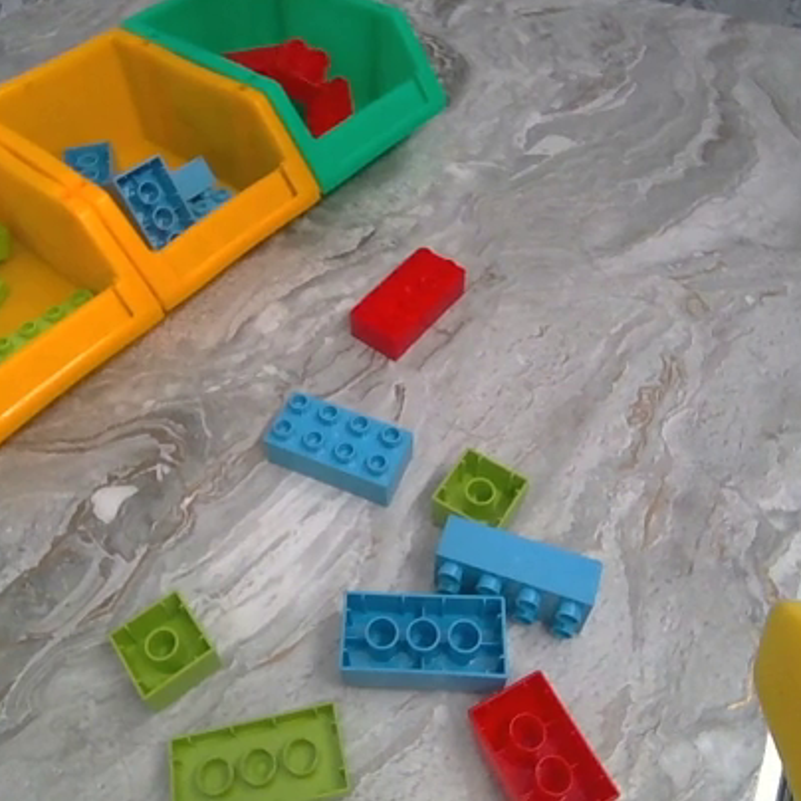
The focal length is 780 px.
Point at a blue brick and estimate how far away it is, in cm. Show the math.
Position in the image: (419, 641)
Edge pixels: (342, 638), (507, 645)
Apparent span = √((507 − 342)² + (645 − 638)²) = 165 px
Physical span ≈ 6.4 cm
Distance = focal length × physical span / apparent span = 780 × 6.4 / 165 = 30.3 cm
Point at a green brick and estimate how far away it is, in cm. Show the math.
Position in the image: (270, 764)
Edge pixels: (173, 786), (341, 748)
Apparent span = √((341 − 173)² + (786 − 748)²) = 172 px
Physical span ≈ 6.4 cm
Distance = focal length × physical span / apparent span = 780 × 6.4 / 172 = 29.0 cm
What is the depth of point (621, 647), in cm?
31.5
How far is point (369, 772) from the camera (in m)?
0.291
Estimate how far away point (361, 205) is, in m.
0.498
